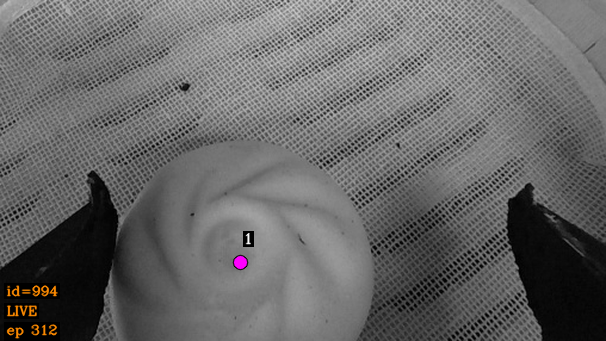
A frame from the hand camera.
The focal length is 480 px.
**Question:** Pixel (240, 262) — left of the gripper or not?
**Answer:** yes

